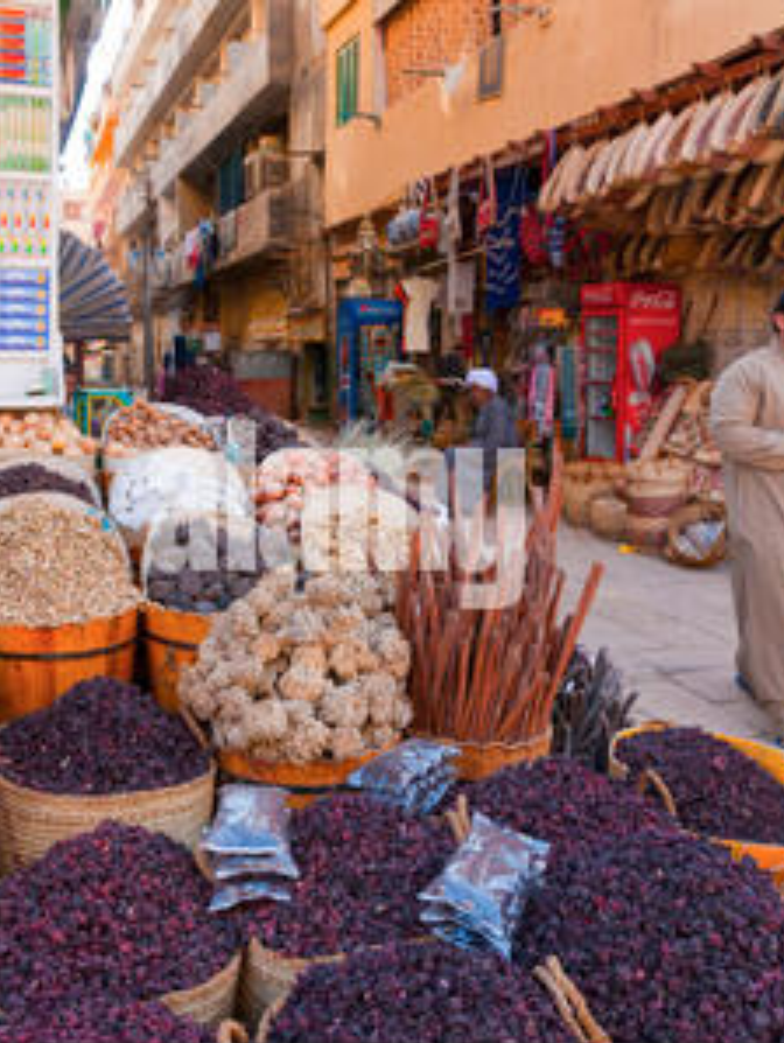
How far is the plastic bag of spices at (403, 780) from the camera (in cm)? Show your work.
Endpoints: (348, 777), (457, 777)
True size ≈ 25.3 cm
Size in the image = 457 - 348 = 109 px
Focal length ≈ 1110 px
Distance = focal length · true size / size in the image = 1110 · 25.3 / 109 = 257.6 cm
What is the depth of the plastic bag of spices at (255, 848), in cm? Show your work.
Endpoints: (233, 784), (233, 910)
True size ≈ 24.4 cm
Size in the image = 910 - 784 = 126 px
Distance = focal length · true size / size in the image = 1110 · 24.4 / 126 = 215.0 cm
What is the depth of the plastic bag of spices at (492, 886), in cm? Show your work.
Endpoints: (504, 825), (457, 944)
True size ≈ 23.4 cm
Size in the image = √((504 - 457)² + (944 - 825)²) = 128 px
Distance = focal length · true size / size in the image = 1110 · 23.4 / 128 = 202.9 cm
